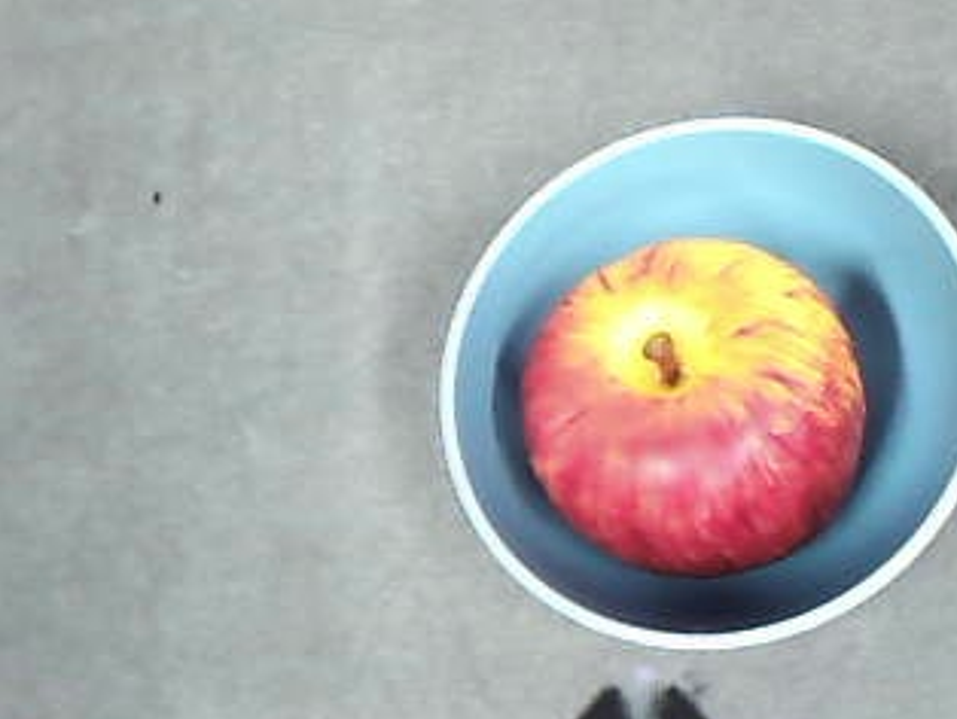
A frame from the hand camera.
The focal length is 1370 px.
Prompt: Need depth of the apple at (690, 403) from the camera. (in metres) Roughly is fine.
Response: Roughly 0.28 m from the viewpoint.

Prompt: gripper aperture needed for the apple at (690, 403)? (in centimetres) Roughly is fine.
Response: I'd put it at 7 cm.

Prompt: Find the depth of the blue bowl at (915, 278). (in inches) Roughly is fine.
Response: Close to 12 in.

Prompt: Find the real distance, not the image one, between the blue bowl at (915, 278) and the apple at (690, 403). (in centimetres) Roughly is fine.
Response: 7 cm

